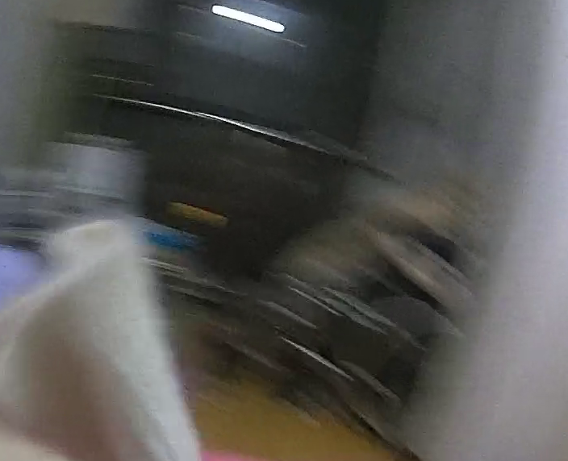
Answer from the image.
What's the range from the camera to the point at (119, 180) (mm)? 1963 millimeters.
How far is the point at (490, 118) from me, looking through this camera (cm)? 233.0 centimeters.
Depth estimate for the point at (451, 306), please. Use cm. 197.0 centimeters.
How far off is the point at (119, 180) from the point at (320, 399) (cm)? 105.6 centimeters.
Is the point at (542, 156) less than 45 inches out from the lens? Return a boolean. False
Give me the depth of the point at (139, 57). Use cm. 290.1 centimeters.
